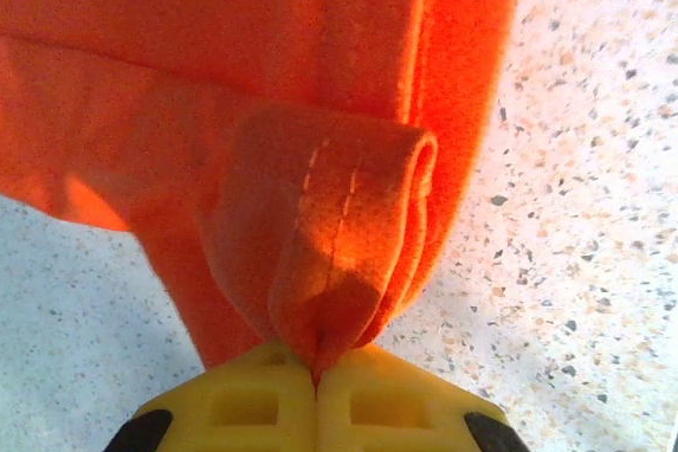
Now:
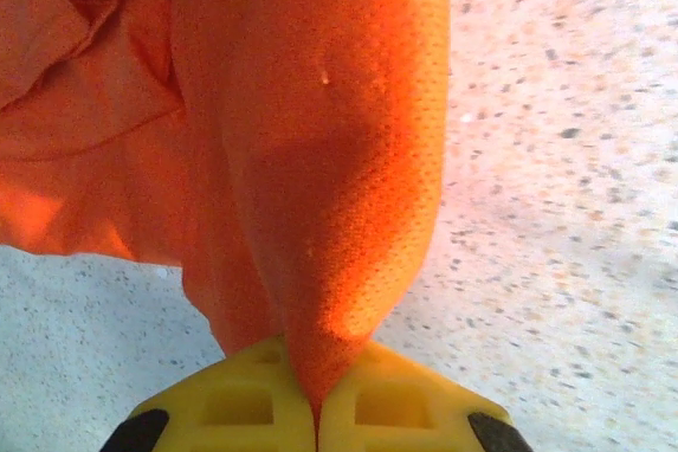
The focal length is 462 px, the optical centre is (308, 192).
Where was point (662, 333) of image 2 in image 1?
[527, 425]
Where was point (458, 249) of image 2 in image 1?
hidden
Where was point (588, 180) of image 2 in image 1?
[503, 255]
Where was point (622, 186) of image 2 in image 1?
[532, 269]
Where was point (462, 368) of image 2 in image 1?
hidden
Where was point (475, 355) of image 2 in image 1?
hidden
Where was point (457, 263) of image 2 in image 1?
hidden
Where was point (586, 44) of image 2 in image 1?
[540, 114]
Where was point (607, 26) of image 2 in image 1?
[565, 102]
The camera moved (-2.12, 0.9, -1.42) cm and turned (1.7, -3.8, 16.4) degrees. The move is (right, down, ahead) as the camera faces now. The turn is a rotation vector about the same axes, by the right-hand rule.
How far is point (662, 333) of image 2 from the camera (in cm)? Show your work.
Same point in image 1: (527, 425)
Lens distortion: small
Without the rotation = (527, 425) rotated by (-1.7, 3.8, -16.4) degrees = (632, 372)
Disparity in y = 372 - 333 = 39 px
Pixels from centre = 372 - 192 = 180 px
Depth = (focal length · move down - pixels from centre · move ahead) / disparity = (462 · 0.9 - 180 · (-1.42)) / 39 = (415.8 - (-255.6)) / 39 = 671.4 / 39 = 17.2 cm
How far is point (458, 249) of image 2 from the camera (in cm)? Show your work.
Same point in image 1: hidden, so can't triangulate
Depth by eye ≈ 19.3 cm
